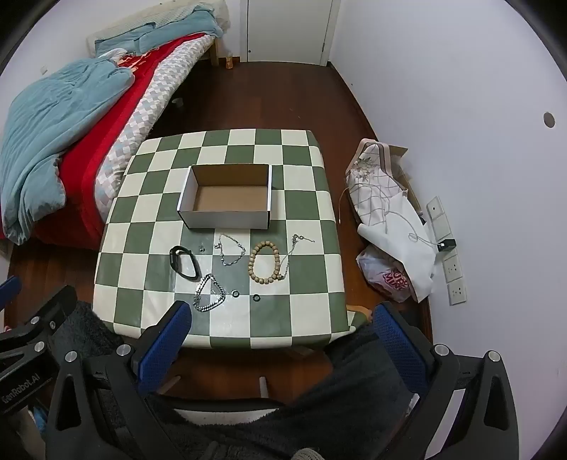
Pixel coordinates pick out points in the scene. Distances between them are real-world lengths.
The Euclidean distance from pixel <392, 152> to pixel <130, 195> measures 99.8 cm.
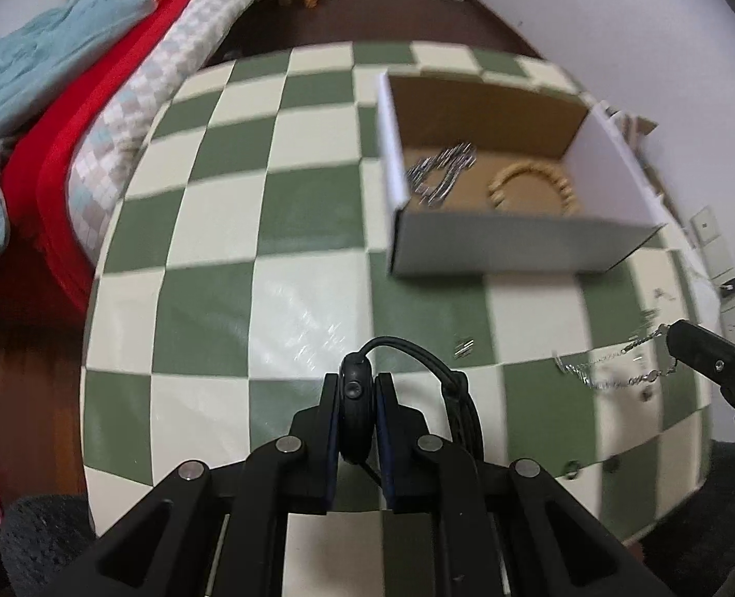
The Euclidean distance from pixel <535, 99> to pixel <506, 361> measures 19.4 cm.
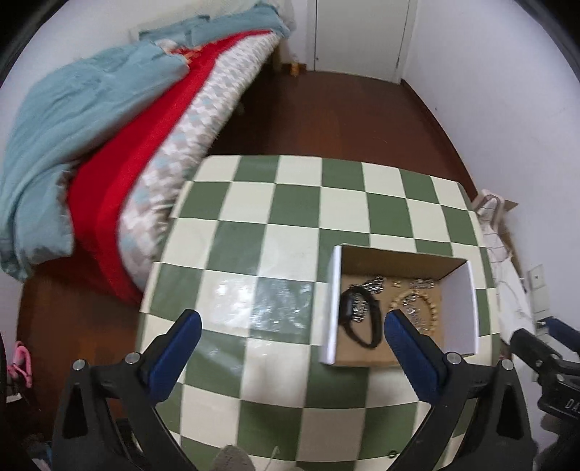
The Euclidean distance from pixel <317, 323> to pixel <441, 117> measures 163.1 cm.
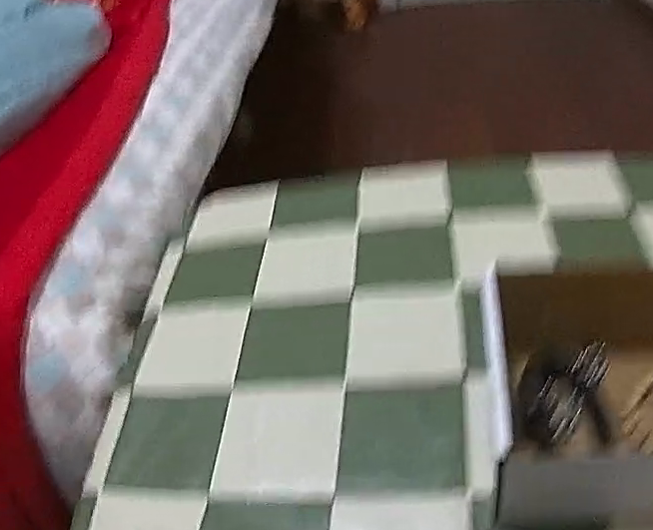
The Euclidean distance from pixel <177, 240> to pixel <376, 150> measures 97.4 cm.
